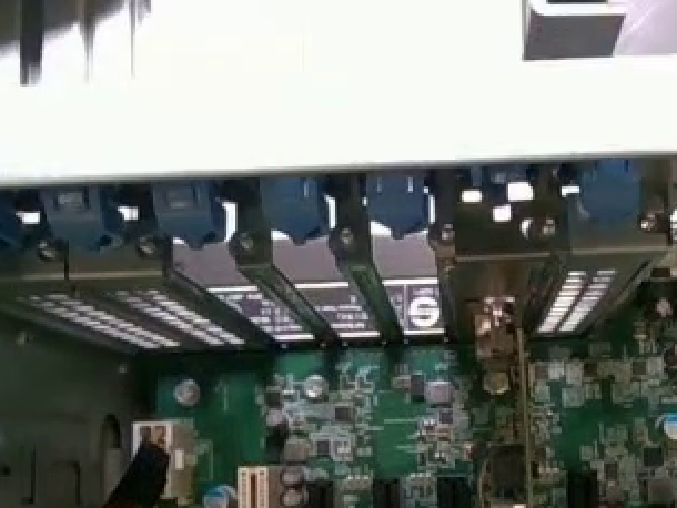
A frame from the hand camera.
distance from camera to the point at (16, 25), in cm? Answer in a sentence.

The depth of the point at (16, 25) is 35.2 cm.

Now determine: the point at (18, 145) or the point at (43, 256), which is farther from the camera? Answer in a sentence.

Measured from the camera, the farther of the point at (18, 145) and the point at (43, 256) is the point at (43, 256).

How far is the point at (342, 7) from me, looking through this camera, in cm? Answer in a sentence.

The point at (342, 7) sits 33.8 cm from the camera.

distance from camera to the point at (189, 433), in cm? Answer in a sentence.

The range from the camera to the point at (189, 433) is 28.3 cm.

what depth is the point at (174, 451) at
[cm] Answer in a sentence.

In this image, the depth of the point at (174, 451) is roughly 26.6 cm.

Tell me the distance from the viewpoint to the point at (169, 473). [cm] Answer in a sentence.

In camera coordinates, the point at (169, 473) has a depth of 26.1 cm.

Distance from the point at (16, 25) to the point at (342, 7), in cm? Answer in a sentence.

The 3D distance between the point at (342, 7) and the point at (16, 25) comes to 12.1 cm.

